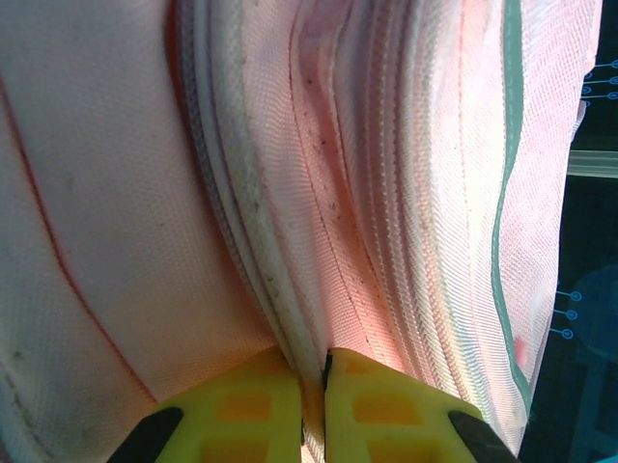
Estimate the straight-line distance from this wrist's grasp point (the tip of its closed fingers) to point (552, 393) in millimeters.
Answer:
780

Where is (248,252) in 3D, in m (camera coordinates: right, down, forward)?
(-0.013, 0.004, 0.080)

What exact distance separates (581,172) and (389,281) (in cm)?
85.4

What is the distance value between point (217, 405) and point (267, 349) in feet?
0.076

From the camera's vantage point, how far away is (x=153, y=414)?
0.202 feet

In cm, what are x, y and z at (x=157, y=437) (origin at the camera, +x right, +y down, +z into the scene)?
(-2.3, 3.1, 5.6)

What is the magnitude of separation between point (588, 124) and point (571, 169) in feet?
0.385

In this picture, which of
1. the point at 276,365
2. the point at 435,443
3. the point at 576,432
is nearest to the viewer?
the point at 435,443

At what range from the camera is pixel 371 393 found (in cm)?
6.9

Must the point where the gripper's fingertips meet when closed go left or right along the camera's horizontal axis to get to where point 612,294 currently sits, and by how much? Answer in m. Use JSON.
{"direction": "right", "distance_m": 0.553}

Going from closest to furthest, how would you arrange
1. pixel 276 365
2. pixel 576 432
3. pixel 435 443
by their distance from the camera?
pixel 435 443
pixel 276 365
pixel 576 432

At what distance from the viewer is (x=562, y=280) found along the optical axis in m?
0.729

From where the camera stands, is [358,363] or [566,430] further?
[566,430]

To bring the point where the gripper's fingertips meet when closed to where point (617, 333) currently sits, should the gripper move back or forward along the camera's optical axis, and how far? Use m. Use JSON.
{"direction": "forward", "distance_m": 0.564}

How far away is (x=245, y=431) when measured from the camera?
58mm

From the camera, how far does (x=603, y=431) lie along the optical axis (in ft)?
2.058

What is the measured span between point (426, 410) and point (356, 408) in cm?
1.2

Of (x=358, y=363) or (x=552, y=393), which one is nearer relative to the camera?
(x=358, y=363)

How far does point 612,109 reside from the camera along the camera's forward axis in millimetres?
624

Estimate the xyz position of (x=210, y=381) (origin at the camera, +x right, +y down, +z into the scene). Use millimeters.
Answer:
(-19, 29, 72)

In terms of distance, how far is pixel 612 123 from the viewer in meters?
0.655

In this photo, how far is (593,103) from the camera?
24.65 inches

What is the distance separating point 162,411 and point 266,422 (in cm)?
1.8

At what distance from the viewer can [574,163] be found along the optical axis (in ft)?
2.506

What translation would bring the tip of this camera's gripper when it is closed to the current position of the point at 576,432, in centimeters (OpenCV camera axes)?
(46.3, 31.6, 55.2)

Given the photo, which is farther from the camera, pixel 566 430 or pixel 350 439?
pixel 566 430

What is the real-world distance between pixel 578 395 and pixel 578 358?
0.211ft
